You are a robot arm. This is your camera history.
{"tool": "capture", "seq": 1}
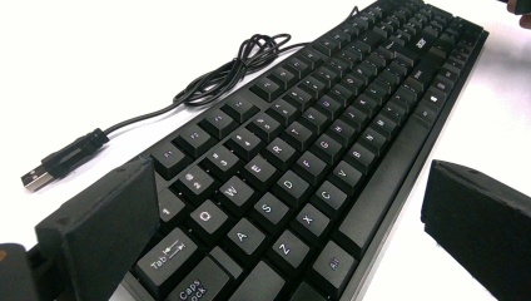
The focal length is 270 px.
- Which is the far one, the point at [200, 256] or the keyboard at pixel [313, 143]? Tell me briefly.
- It would be the keyboard at pixel [313, 143].
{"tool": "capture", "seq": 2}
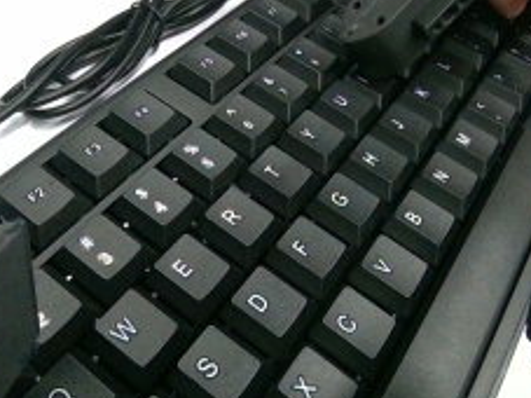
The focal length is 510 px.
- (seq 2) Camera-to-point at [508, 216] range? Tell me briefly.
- 14.6 cm.
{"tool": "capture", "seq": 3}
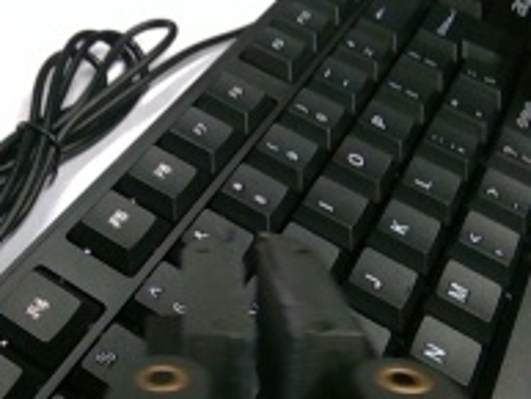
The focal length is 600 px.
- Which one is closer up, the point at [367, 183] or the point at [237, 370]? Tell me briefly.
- That would be the point at [237, 370].
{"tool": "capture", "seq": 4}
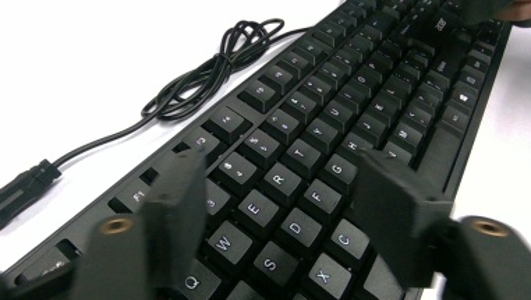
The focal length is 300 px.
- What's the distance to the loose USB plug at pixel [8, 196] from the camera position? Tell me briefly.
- Roughly 12.4 cm.
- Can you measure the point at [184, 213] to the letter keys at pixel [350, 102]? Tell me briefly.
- I get 13.1 cm.
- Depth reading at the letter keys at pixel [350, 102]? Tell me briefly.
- 17.5 cm from the camera.
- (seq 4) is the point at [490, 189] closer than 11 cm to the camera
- No
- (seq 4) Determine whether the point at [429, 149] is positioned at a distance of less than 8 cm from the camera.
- No
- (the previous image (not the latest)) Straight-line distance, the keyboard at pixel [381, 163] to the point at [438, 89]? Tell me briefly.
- roughly 4.4 cm
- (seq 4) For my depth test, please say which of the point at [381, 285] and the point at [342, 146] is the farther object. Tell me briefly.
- The point at [342, 146], it's more distant.
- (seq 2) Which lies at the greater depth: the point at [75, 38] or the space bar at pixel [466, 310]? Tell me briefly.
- The point at [75, 38] is farther.
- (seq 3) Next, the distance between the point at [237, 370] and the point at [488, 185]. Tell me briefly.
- That's roughly 11.8 cm.
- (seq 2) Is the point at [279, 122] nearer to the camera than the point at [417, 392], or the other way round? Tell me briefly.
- Pretty sure it's the point at [417, 392].
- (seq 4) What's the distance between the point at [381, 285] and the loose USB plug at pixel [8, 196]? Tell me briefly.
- It's about 15.9 cm.
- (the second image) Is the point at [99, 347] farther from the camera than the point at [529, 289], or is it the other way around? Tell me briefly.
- The more distant is the point at [529, 289].
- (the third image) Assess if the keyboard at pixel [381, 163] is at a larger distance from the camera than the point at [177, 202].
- Yes
